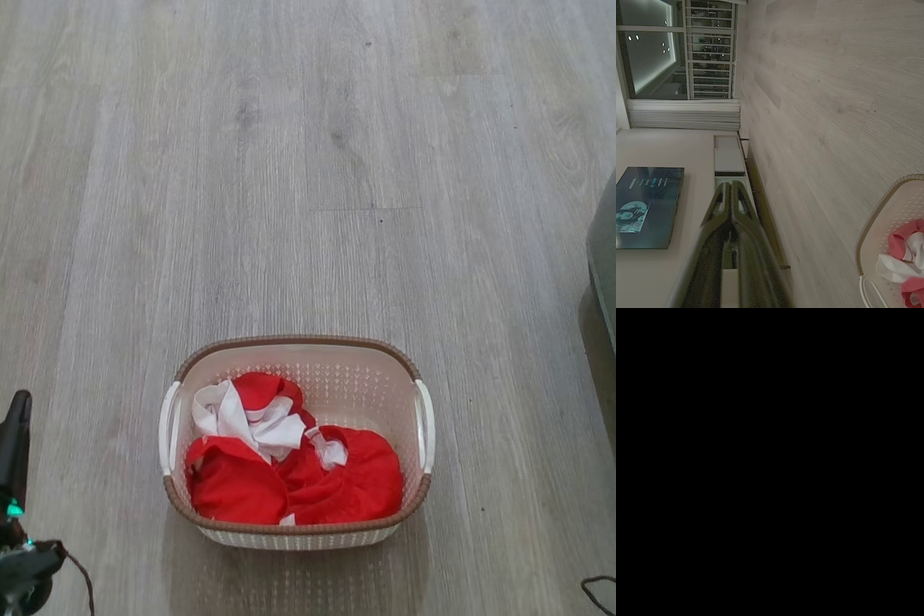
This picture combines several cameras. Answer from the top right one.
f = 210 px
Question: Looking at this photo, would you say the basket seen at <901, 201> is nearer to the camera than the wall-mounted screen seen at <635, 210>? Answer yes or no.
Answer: yes

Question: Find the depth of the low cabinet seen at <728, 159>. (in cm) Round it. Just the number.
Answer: 232

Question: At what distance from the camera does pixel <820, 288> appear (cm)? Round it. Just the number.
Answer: 108

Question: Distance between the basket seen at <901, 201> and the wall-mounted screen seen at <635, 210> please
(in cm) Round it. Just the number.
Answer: 188

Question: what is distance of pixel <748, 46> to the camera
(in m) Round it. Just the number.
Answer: 3.07

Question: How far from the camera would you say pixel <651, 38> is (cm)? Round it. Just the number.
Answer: 362

